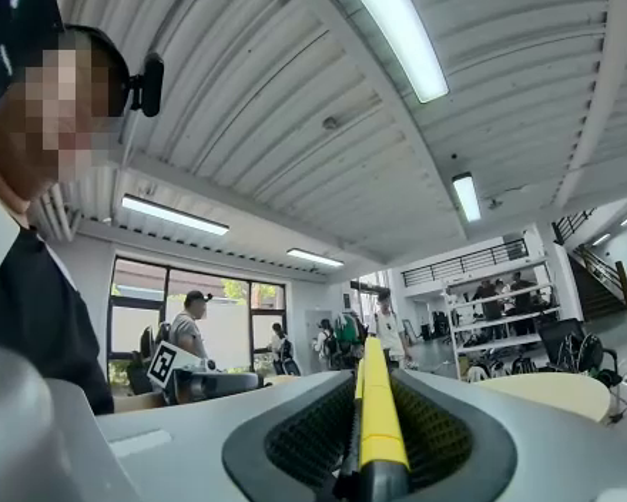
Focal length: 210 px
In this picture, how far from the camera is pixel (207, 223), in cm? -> Approximately 248.8 centimetres.
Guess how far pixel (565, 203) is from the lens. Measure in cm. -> Approximately 205.8 centimetres.
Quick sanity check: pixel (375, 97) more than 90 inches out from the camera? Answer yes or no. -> No.
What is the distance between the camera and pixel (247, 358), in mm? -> Approximately 4281 millimetres.
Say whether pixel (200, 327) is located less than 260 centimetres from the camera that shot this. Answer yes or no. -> No.
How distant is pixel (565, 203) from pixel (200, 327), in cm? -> Approximately 701.5 centimetres.
